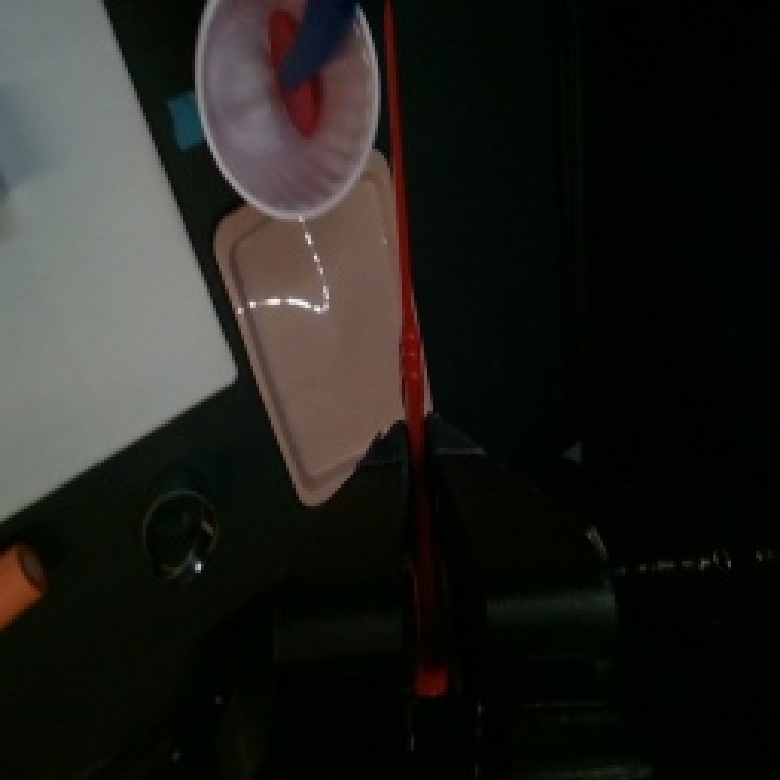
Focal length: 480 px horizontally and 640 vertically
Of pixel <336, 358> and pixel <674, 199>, pixel <674, 199> is higher.
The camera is 38.0 cm above the work surface.
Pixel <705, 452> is 16.7 cm above the work surface.
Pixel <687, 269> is 12.7 cm above the work surface.
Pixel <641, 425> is 9.8 cm above the work surface.
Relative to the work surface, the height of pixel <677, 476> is 14.6 cm.
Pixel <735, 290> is 17.1 cm above the work surface.
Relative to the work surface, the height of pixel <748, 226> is 17.2 cm.
